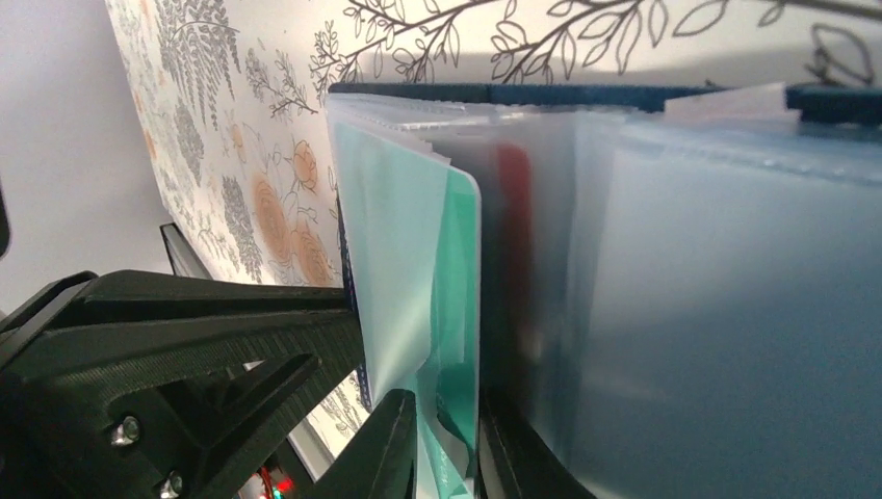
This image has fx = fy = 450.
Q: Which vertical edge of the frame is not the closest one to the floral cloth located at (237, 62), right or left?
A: right
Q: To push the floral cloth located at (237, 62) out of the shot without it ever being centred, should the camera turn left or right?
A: right
